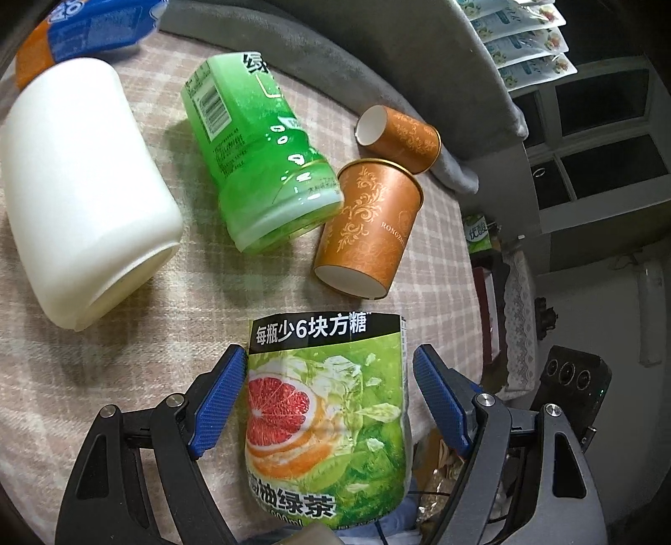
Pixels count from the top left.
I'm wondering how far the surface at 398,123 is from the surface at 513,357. 1101 millimeters
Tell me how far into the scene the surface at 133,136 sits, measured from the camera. 62 millimeters
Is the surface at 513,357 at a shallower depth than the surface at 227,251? no
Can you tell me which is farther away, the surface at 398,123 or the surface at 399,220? the surface at 398,123
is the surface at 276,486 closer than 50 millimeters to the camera no
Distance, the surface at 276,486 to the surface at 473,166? 590 millimeters
